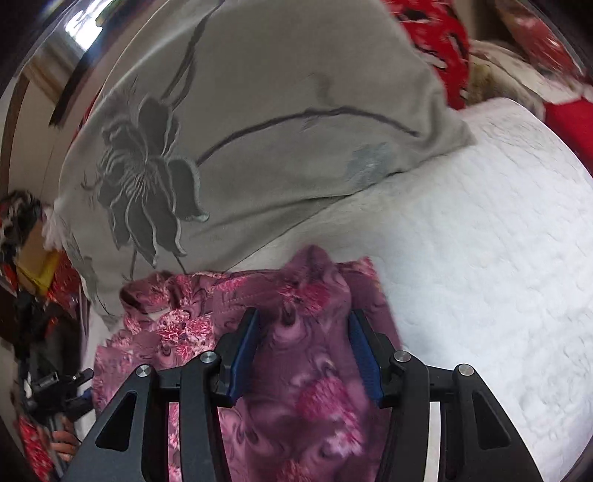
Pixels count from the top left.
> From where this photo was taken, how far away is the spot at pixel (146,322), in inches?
8.8 inches
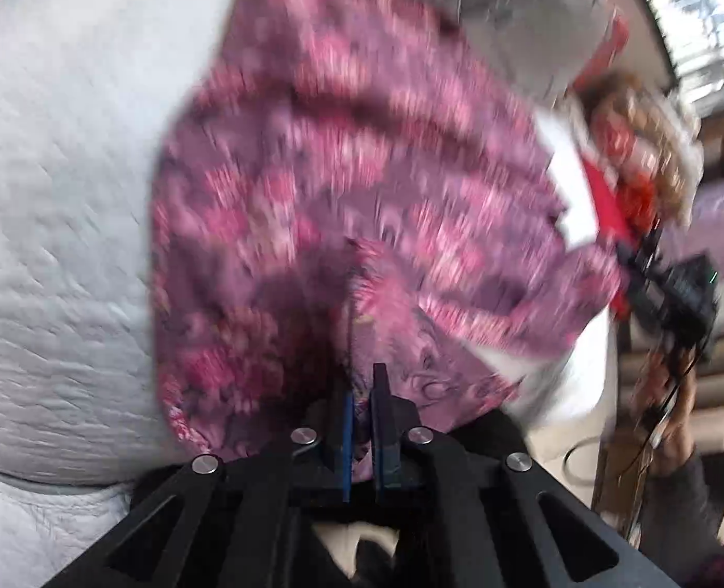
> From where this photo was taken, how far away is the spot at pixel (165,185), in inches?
5.0 inches
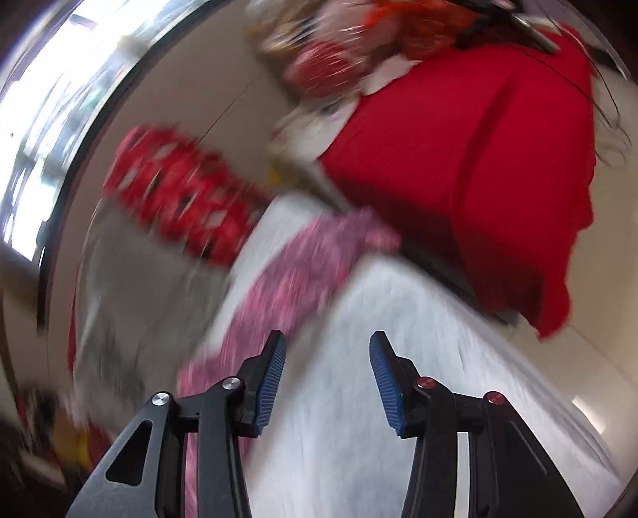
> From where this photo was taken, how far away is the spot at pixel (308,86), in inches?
15.2 inches
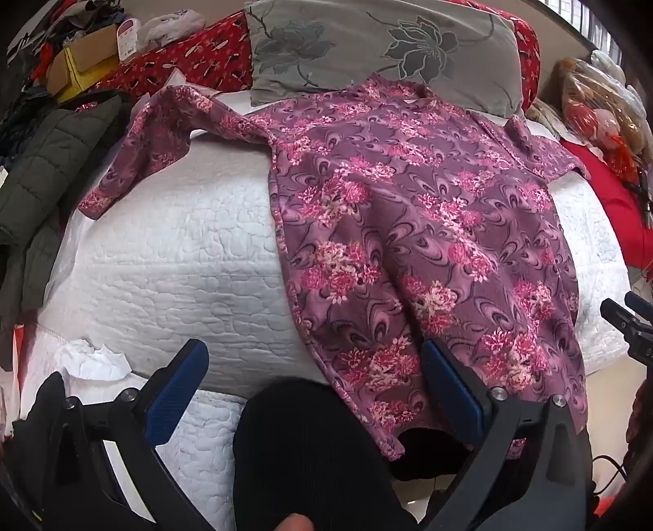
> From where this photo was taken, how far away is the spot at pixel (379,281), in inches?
8.0 inches
